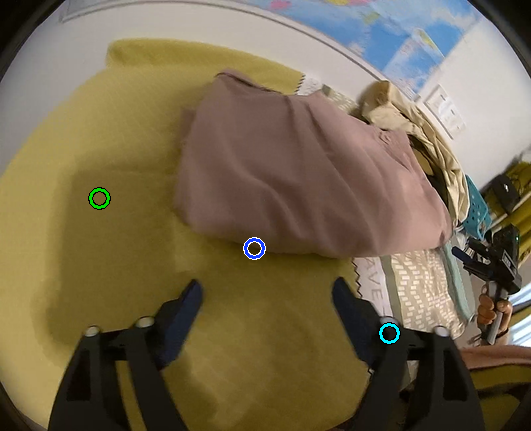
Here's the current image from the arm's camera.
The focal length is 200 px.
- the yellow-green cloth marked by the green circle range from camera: 115 mm
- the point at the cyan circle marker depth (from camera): 63 mm
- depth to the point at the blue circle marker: 148 mm
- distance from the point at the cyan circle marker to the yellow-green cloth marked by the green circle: 190 mm
